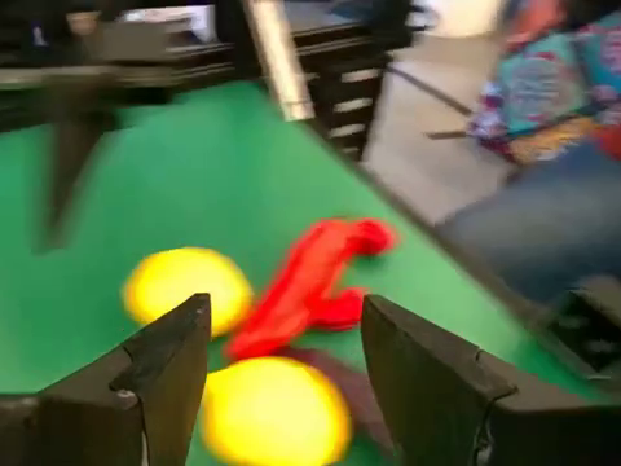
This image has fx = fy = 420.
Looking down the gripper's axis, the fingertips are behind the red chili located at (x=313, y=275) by 5.2 in.
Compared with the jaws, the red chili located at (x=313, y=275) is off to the right.
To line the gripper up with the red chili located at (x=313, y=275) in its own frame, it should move 1.0 in to the right and 2.0 in down.
